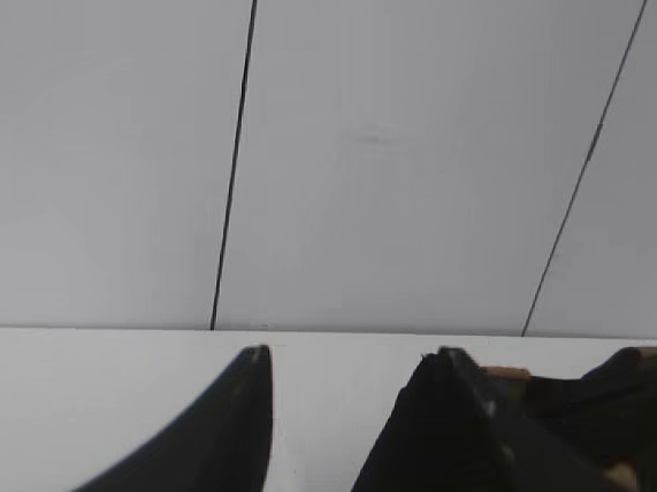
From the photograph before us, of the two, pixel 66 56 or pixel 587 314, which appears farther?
pixel 587 314

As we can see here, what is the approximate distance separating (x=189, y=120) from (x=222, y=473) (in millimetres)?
463

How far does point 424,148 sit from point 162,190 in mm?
259

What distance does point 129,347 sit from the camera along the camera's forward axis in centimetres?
57.4

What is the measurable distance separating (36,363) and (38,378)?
0.077ft

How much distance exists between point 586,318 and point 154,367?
1.688ft

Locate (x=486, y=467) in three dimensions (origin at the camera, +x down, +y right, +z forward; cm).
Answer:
(3.3, 2.3, 8.4)

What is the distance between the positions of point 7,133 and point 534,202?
1.701 feet

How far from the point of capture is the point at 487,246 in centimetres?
63.7

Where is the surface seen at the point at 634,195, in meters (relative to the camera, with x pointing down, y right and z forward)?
(-0.058, 0.352, 0.643)

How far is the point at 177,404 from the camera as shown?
1.679ft

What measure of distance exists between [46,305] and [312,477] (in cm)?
30.5

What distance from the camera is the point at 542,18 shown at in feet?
1.742

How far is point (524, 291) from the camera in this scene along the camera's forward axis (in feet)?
2.209

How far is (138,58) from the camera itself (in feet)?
1.556

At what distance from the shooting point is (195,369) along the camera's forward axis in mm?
558

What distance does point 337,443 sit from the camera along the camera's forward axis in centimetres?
51.1

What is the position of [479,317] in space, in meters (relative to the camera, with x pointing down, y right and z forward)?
(0.087, 0.181, 0.677)

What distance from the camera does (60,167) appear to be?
19.83 inches
